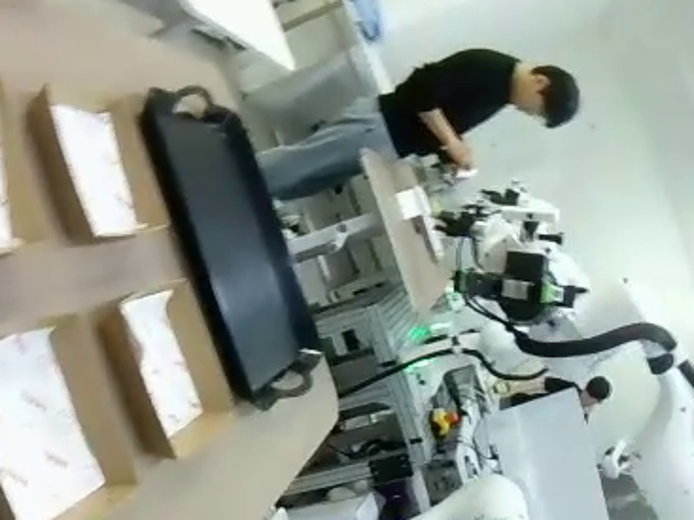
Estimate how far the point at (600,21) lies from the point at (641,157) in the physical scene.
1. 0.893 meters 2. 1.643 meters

1

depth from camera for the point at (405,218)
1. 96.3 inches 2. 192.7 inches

1

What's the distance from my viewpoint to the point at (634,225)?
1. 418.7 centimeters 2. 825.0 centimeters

1

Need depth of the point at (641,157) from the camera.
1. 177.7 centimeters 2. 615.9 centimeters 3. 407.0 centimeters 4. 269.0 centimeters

3

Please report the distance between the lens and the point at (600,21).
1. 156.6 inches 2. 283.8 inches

1

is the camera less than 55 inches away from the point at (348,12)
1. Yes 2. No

2

